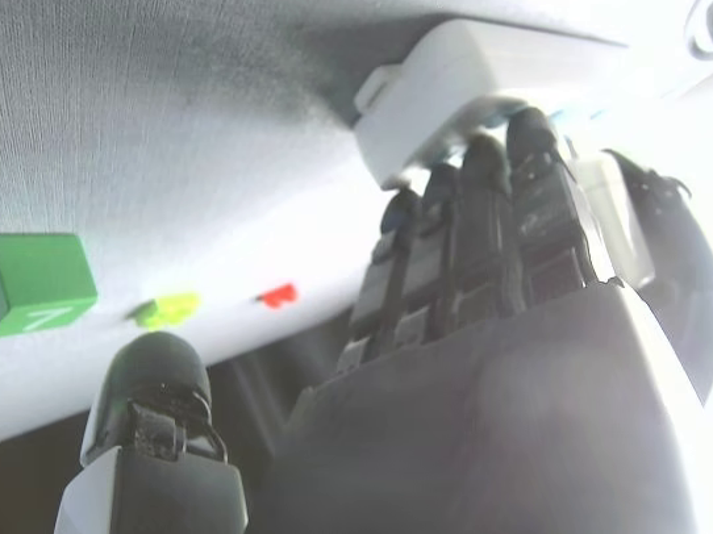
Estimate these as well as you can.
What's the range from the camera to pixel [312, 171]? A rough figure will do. 22 centimeters
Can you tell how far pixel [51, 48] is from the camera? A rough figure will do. 10 centimeters
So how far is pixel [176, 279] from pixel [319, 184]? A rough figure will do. 11 centimeters
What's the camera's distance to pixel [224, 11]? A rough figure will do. 11 centimeters
